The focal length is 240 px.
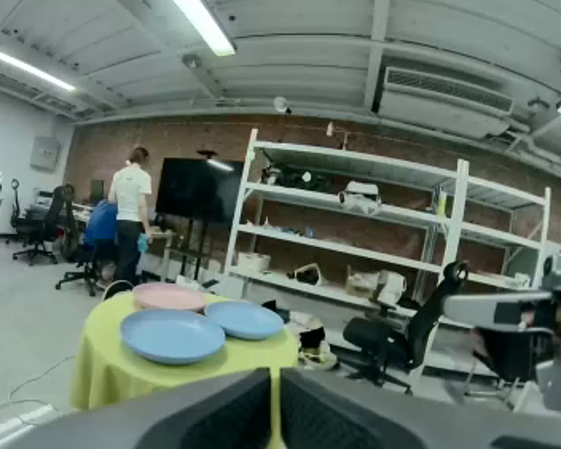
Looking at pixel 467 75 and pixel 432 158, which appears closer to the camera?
pixel 467 75

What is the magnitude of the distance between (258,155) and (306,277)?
66.36 inches

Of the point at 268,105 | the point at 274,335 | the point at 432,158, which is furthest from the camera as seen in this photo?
the point at 268,105

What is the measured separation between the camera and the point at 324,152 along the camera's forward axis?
85.06 inches

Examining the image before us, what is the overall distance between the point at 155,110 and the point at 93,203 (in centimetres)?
176.9

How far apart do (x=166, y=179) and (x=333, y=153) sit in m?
1.998

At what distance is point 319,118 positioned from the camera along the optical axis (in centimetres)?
288.4

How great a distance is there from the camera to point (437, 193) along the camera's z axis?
2378 mm

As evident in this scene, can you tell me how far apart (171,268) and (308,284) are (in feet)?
6.690

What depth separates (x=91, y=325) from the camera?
45.8cm

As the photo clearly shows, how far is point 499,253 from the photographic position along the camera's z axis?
2189mm

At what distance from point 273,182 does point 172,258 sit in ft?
6.113

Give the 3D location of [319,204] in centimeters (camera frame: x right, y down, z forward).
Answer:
(42.6, -22.2, 262.2)

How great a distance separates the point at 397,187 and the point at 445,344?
6.064 feet

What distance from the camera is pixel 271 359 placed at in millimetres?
536

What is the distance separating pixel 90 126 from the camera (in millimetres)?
4037

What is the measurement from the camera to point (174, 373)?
39.1cm

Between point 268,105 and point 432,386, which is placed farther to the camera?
point 268,105

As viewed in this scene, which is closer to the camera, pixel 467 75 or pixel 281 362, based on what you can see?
pixel 281 362

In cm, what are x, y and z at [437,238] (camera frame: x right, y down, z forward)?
(172.1, 11.8, 238.0)

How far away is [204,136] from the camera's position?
3.266 meters

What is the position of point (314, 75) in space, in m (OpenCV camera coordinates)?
(0.399, -1.742, 2.601)

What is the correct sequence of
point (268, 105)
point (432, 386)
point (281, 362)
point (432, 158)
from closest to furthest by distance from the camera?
point (281, 362), point (432, 386), point (432, 158), point (268, 105)
